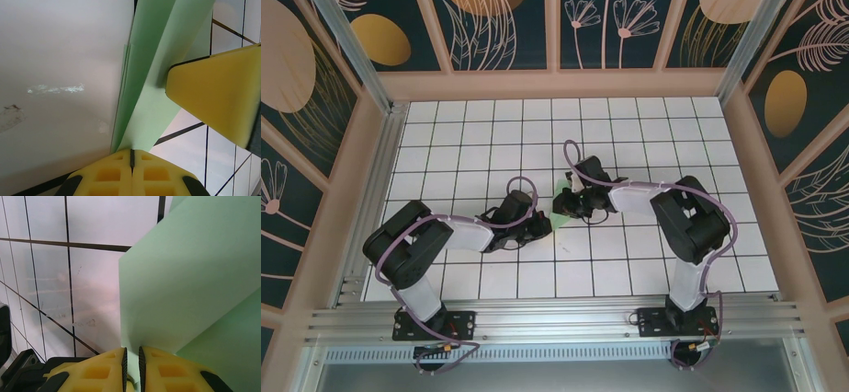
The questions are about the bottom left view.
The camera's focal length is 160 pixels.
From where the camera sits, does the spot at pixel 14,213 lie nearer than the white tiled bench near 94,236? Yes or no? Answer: no
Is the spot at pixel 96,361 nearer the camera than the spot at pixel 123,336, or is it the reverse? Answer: Between the spot at pixel 96,361 and the spot at pixel 123,336, the one closer to the camera is the spot at pixel 96,361.
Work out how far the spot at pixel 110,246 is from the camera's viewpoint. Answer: The spot at pixel 110,246 has a depth from the camera of 11.6 cm.
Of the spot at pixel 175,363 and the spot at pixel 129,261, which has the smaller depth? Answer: For the spot at pixel 175,363 versus the spot at pixel 129,261, closer to the camera is the spot at pixel 175,363.
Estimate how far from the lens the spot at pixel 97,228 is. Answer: The camera's distance to the spot at pixel 97,228 comes out to 12.2 cm.
